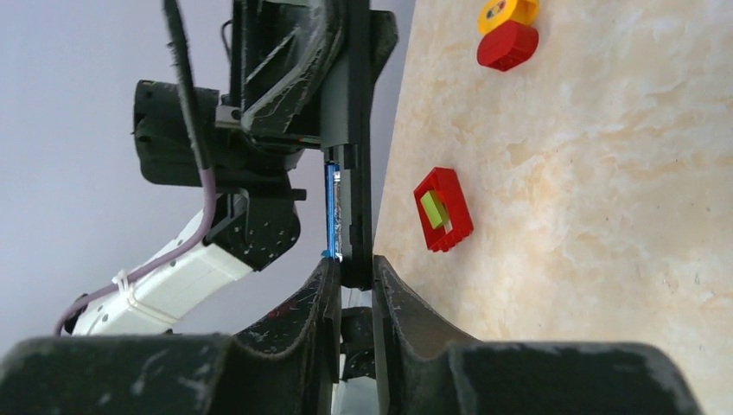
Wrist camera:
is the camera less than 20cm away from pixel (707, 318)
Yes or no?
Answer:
No.
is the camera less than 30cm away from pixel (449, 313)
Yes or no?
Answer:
No.
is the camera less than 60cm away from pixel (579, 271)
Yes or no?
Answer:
Yes.
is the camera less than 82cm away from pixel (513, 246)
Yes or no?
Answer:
Yes.
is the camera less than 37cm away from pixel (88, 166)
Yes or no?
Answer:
No.
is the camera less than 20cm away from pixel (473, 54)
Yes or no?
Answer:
No.
